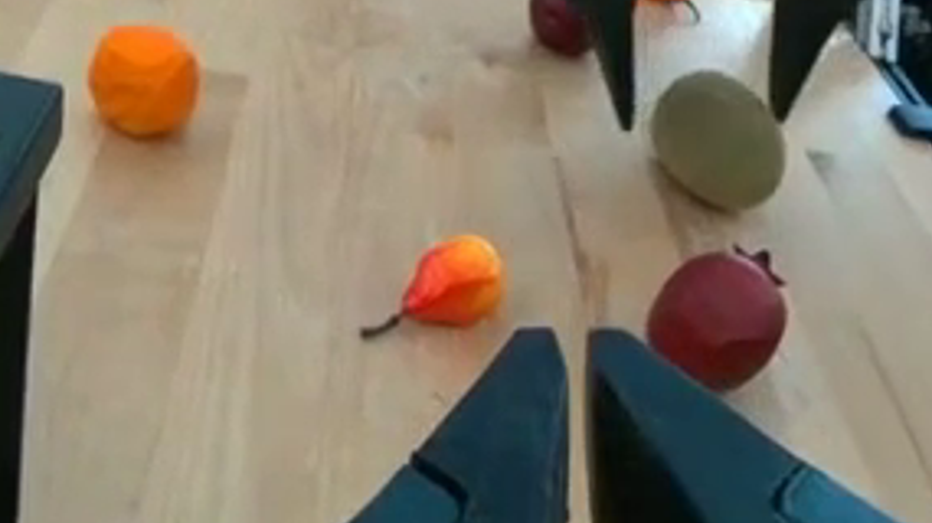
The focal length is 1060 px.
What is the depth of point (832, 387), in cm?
39.7
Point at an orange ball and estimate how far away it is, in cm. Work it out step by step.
Pixel: (145, 67)
Edge pixels: (89, 81), (197, 81)
Size in the image = 197 - 89 = 108 px
True size ~ 4.0 cm
Distance from the camera = focal length * true size / size in the image = 1060 * 4.0 / 108 = 39.3 cm
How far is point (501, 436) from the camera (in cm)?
7.9
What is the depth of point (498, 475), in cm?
7.3
